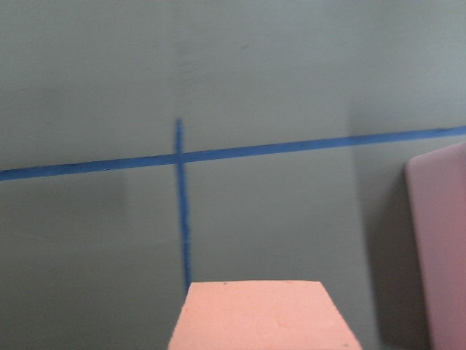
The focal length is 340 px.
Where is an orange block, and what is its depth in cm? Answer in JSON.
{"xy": [240, 315], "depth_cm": 11.9}
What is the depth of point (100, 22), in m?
0.338
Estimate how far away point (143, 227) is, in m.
0.329
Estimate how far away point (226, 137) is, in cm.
34.7
